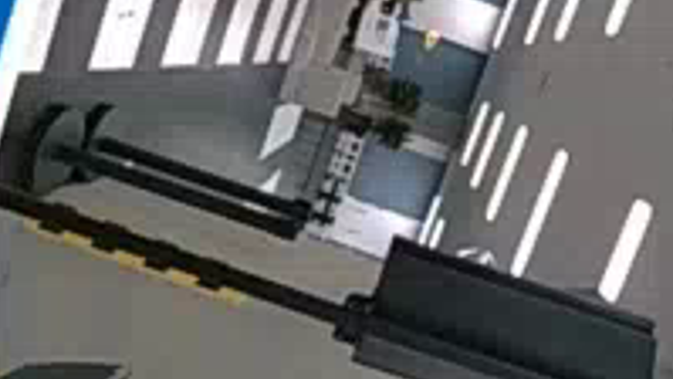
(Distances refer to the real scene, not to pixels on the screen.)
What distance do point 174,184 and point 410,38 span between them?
32.714ft

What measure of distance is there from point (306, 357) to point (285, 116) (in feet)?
15.276

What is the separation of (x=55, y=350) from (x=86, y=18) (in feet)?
3.662

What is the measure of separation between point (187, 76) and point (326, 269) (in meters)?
1.518

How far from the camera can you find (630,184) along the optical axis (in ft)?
14.908

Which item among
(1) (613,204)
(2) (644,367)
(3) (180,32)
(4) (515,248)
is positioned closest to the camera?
(2) (644,367)

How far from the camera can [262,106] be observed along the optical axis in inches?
229.40

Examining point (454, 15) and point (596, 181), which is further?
point (454, 15)

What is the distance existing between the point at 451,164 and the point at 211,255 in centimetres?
998.5

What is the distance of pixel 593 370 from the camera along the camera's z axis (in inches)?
68.41

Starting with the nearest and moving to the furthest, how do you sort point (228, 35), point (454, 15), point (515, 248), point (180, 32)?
point (180, 32)
point (228, 35)
point (515, 248)
point (454, 15)

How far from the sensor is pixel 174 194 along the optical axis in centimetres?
250.9

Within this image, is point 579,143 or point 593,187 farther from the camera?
point 579,143

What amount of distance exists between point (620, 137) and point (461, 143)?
722.2 centimetres

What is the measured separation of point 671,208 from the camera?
3.844m

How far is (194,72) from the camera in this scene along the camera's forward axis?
377.0 centimetres

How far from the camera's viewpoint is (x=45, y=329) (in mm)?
2580

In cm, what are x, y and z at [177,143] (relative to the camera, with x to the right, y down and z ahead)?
(-83.7, -25.0, 399.5)

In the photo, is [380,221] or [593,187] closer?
[593,187]

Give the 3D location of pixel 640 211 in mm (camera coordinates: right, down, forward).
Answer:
(1811, 132, 4215)

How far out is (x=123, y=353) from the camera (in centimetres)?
256.4

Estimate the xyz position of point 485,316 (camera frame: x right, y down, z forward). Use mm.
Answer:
(364, 307, 1770)

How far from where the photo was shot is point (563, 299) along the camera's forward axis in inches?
70.22
